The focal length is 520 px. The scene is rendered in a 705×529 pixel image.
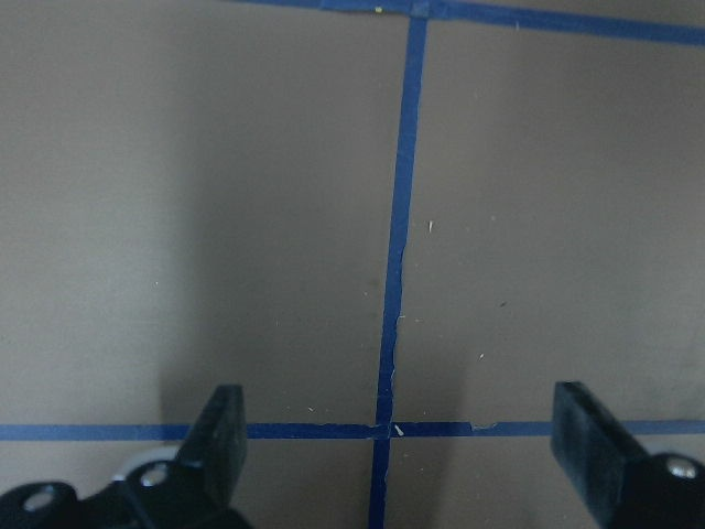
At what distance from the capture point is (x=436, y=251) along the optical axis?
29.2 cm

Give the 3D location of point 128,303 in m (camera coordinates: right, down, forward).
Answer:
(-0.126, 0.022, 0.280)

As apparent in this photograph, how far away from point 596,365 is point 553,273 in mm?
67

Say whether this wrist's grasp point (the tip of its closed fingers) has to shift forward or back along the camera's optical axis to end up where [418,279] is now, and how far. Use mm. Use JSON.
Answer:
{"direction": "forward", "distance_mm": 135}

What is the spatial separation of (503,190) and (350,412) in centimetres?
15.7

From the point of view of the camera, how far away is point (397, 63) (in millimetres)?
268

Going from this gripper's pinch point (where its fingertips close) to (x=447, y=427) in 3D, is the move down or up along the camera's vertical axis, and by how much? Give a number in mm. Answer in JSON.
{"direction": "down", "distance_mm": 62}

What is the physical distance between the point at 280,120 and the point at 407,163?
0.232 ft

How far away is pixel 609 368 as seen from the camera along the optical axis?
12.57 inches

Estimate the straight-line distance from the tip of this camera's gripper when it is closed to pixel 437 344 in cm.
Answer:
14.9

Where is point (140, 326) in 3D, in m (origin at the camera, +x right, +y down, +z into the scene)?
(-0.121, 0.035, 0.283)

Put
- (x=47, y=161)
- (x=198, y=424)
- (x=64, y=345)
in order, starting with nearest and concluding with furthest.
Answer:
1. (x=198, y=424)
2. (x=47, y=161)
3. (x=64, y=345)

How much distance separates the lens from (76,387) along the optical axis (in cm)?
28.7

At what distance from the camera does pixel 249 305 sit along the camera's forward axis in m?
0.287

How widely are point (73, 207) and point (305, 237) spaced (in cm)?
12.1

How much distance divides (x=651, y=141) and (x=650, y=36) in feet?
0.184

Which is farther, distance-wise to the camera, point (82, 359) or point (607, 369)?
point (607, 369)

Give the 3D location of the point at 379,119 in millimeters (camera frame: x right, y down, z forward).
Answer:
(10, -76, 273)

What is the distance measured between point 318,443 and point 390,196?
153 millimetres

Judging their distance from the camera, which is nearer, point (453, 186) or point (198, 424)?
point (198, 424)

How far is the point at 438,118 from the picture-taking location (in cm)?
27.6

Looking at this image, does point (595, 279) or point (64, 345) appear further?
point (595, 279)

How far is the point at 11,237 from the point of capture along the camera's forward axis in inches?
10.49

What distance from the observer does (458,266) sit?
29.5 centimetres

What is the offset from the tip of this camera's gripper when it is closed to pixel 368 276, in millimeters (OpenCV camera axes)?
(-7, -31, 131)

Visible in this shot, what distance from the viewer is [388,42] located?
0.872 ft

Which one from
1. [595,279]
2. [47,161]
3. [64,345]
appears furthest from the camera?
[595,279]
